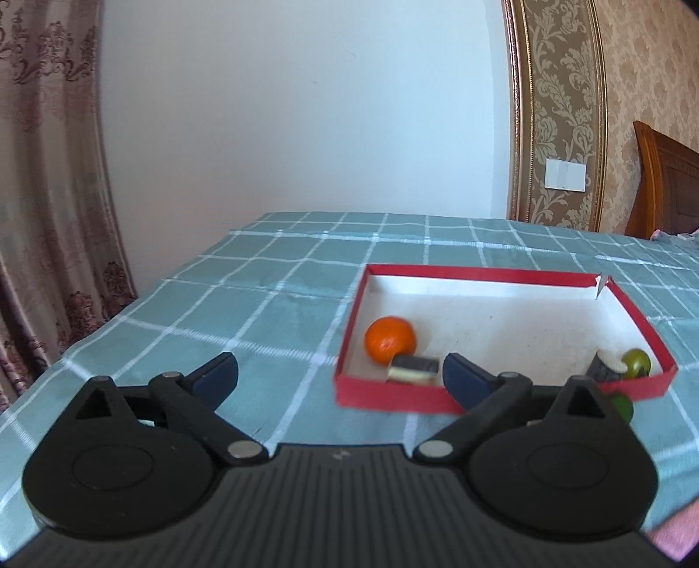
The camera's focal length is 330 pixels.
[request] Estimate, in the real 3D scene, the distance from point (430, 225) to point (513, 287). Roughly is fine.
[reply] Approx. 30 cm.
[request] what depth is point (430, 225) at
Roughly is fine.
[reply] Approx. 63 cm.
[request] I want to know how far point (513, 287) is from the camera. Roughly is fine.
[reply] Approx. 35 cm.
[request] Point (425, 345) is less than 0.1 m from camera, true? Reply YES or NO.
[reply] NO.
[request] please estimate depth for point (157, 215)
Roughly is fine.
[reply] Approx. 89 cm.
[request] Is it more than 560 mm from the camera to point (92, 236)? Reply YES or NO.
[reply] YES.
